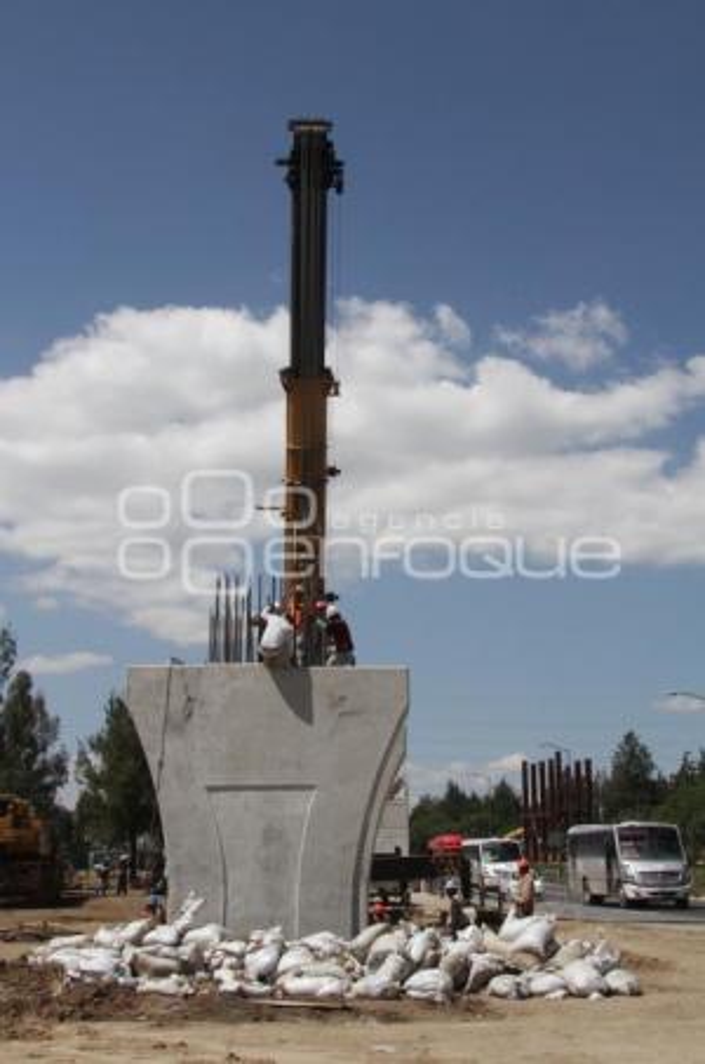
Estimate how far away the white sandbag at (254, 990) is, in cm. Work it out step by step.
Edges: (241, 989), (272, 990)
Physical span ≈ 33.0 cm
Apparent span = √((272 - 241)² + (990 - 989)²) = 31 px
Focal length ≈ 1470 px
Depth = focal length × physical span / apparent span = 1470 × 33.0 / 31 = 1564.8 cm
